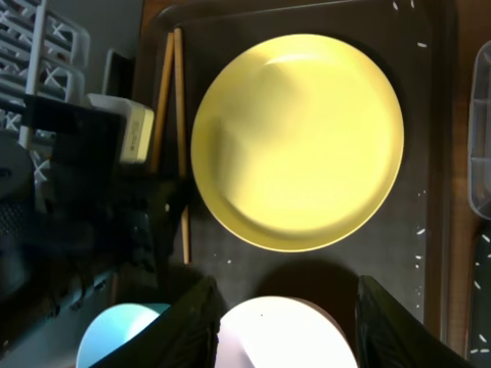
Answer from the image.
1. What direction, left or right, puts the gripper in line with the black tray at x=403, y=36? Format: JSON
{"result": "right"}
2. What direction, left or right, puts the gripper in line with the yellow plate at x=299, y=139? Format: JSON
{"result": "right"}
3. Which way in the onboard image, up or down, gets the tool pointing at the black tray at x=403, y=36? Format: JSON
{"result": "up"}
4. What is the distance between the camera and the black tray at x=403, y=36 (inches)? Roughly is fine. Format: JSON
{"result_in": 11}
